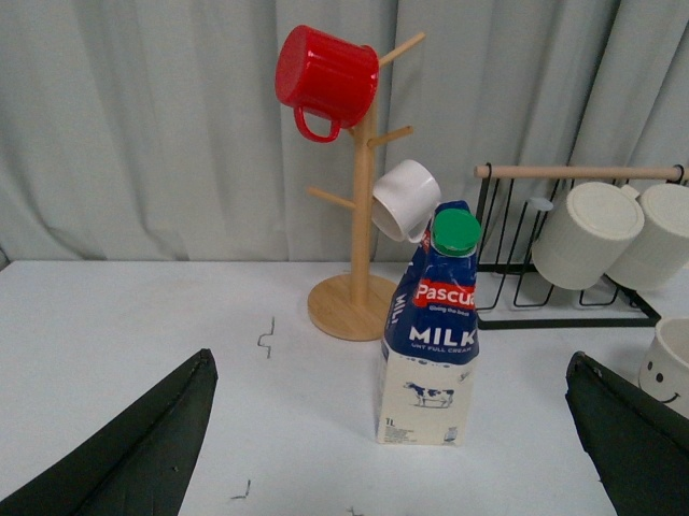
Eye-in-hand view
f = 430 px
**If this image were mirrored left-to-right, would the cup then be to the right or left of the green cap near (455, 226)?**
right

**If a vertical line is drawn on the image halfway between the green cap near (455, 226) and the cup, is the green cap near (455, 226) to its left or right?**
right

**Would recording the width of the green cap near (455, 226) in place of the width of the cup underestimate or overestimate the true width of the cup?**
underestimate

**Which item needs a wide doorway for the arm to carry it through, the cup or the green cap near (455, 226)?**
the cup

